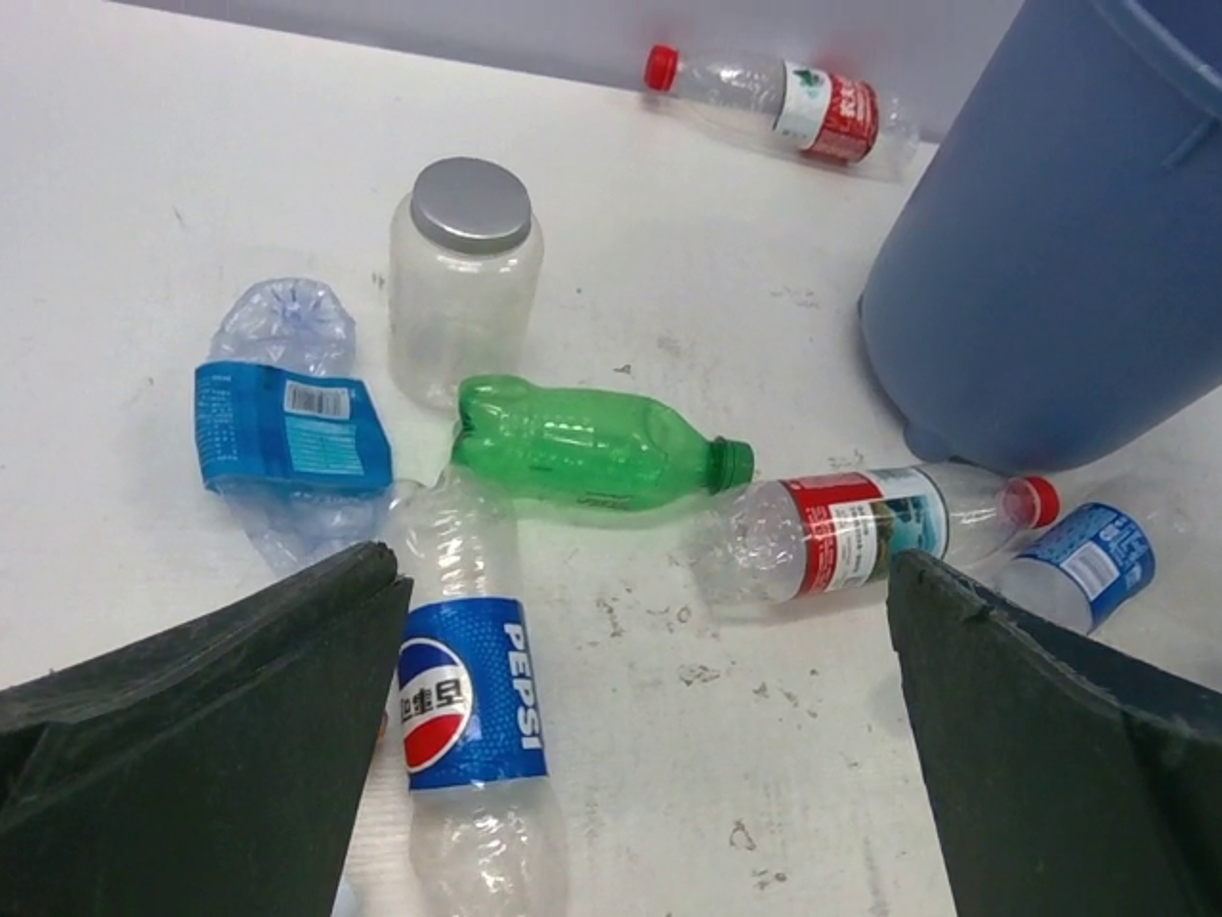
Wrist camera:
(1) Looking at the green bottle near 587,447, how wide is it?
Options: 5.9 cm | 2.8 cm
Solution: 5.9 cm
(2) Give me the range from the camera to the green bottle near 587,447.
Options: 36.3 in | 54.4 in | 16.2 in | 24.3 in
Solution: 16.2 in
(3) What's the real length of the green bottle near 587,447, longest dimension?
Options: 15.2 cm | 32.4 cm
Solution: 15.2 cm
